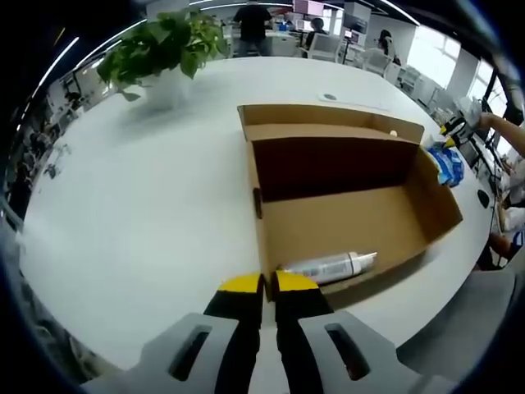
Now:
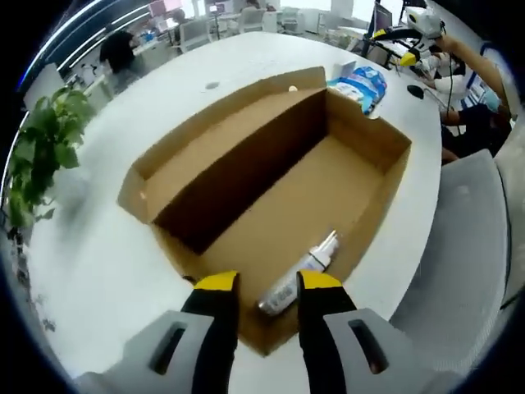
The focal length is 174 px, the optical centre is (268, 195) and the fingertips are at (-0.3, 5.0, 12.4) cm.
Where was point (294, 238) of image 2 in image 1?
[340, 239]
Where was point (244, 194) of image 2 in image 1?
[320, 183]
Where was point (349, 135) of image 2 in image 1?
[418, 194]
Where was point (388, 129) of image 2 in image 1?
[451, 199]
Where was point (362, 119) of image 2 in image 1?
[435, 184]
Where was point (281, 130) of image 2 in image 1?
[372, 155]
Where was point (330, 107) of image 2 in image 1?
[416, 160]
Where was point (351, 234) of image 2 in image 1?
[385, 264]
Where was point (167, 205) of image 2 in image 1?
[268, 139]
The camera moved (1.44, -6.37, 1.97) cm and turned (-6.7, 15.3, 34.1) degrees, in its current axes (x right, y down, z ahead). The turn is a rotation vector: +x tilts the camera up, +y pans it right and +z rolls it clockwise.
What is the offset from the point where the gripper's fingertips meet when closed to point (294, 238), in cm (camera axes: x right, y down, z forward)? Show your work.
In image 1: (340, 239)
Lens distortion: small
With the camera's turn undone = (340, 239) rotated by (6.7, -15.3, -34.1) degrees = (297, 186)
Disparity in y = 186 − 238 = -52 px
Pixels from centre = 186 − 195 = -9 px
Depth = (focal length × move down − pixels from centre × move ahead) ÷ disparity = (174 × (-6.37) − (-9) × 1.97) ÷ (-52) = (-1108.38 − (-17.73)) ÷ (-52) = -1090.65 ÷ (-52) = 21.0 cm
Right of the camera ≈ 3.2 cm
Down from the camera ≈ 5.4 cm
From the fingertips = (right, down, depth) − fingertips = (3.2, 5.4, 21.0) − (-0.3, 5.0, 12.4) = (3.5, 0.4, 8.6) cm
Is that point where the fingertips would close? no
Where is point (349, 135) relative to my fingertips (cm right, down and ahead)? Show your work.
In image 1: (418, 194)
Lens distortion: too large to triangulate
Depth by eye ≈ 24.9 cm
Right of the camera ≈ 13.2 cm
Down from the camera ≈ -9.8 cm
From the fingertips = (right, down, depth) − fingertips = (13.2, -9.8, 24.9) − (-0.3, 5.0, 12.4) = (13.5, -14.8, 12.5) cm
Is that point where the fingertips would close? no
